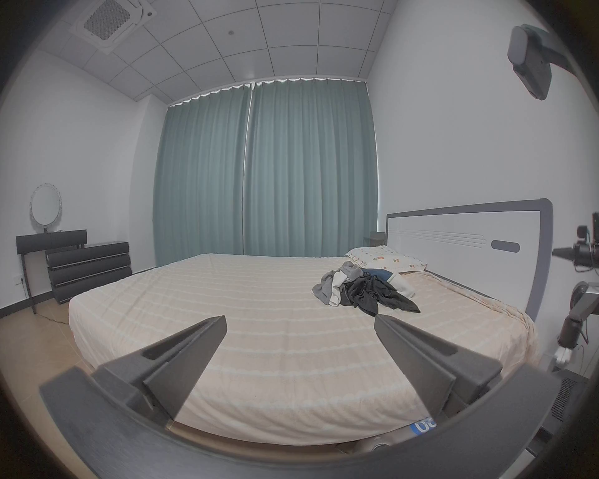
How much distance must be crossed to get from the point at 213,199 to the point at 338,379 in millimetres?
2267

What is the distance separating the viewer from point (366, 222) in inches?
76.88

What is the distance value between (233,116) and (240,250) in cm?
190.3

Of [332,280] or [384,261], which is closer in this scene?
[332,280]

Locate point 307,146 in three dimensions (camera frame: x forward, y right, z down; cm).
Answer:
(186.2, 11.1, -117.0)

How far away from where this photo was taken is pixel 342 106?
5.835ft

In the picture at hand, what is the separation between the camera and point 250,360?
334 mm

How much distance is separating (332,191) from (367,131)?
989mm

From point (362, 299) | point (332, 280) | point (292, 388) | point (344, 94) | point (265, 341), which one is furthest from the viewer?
point (344, 94)

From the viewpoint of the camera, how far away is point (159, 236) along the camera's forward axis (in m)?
2.08

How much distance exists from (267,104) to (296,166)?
1052 mm

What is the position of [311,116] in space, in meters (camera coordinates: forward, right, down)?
(1.816, 0.166, -1.618)

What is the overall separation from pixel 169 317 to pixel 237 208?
169.0 centimetres

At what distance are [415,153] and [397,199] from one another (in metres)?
0.47

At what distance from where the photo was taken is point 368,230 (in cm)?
196.2

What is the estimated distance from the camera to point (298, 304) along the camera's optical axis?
649 mm

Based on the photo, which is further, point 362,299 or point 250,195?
point 250,195

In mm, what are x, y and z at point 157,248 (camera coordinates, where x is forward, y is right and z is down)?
(2106, -2284, 151)

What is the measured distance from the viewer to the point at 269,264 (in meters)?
1.33

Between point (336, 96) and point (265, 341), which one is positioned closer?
point (265, 341)

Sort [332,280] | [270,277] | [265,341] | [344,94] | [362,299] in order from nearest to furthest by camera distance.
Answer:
[265,341]
[362,299]
[332,280]
[270,277]
[344,94]

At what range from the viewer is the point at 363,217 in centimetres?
194.3

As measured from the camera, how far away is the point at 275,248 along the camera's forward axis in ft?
6.59
